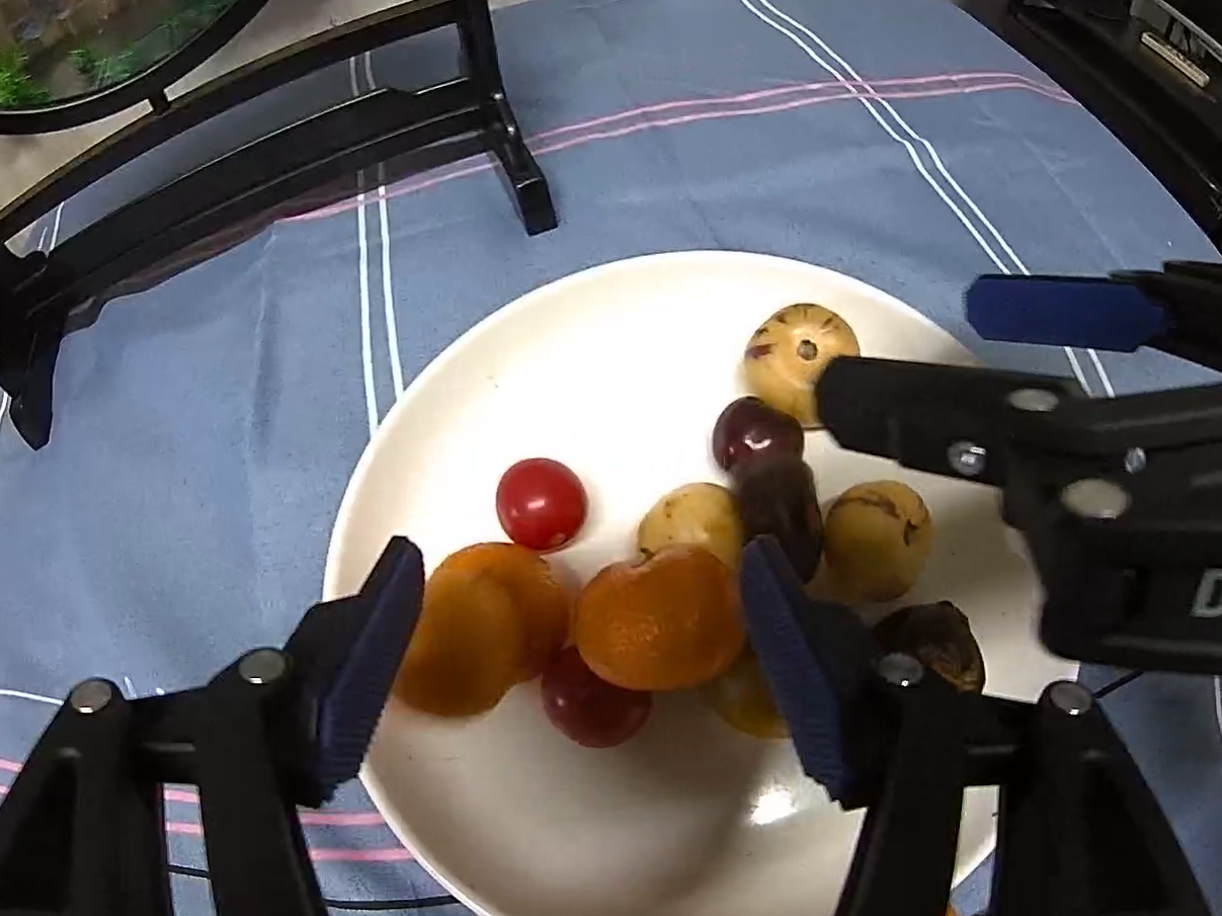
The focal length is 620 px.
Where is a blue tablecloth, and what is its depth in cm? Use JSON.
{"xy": [681, 149], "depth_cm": 32.4}
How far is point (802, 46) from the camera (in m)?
0.37
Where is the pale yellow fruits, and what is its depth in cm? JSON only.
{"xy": [874, 538], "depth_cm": 17.1}
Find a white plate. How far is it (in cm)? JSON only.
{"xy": [580, 878], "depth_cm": 14.3}
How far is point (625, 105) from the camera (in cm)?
35.1
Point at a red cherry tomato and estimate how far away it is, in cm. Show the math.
Location: (542, 503)
Endpoints: (496, 505), (588, 505)
Size in pixels = 588 - 496 = 92 px
True size: about 3.0 cm
Depth = focal length * true size / size in pixels = 620 * 3.0 / 92 = 20.2 cm
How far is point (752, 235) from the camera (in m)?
0.29
